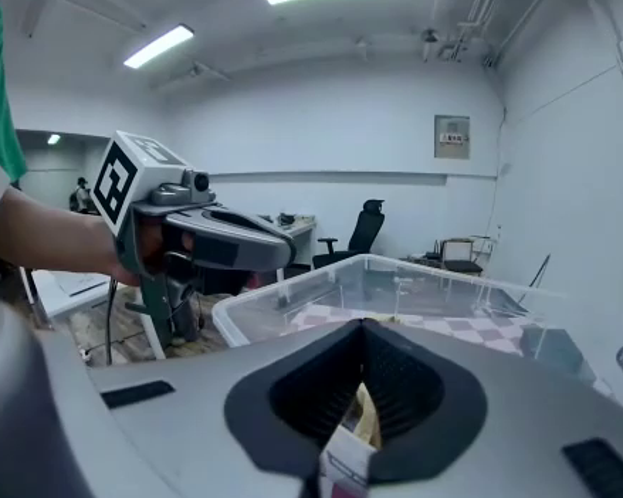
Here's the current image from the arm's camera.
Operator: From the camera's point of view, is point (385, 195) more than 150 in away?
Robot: no
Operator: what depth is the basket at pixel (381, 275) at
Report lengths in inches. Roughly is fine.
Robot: Close to 22 in.
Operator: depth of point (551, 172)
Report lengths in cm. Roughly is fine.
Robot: Its depth is about 101 cm.
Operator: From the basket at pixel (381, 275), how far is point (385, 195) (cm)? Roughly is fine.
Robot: About 226 cm apart.
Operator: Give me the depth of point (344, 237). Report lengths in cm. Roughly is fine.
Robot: I'd say 295 cm.
